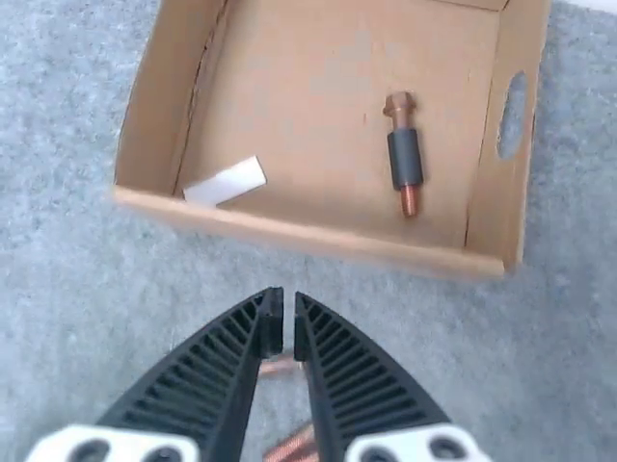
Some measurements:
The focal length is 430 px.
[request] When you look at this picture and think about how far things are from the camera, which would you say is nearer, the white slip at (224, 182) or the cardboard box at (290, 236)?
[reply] The cardboard box
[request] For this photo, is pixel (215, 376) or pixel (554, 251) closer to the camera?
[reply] Pixel (215, 376)
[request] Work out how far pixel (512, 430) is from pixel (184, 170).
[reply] About 243mm
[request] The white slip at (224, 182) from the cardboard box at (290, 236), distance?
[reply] About 92mm
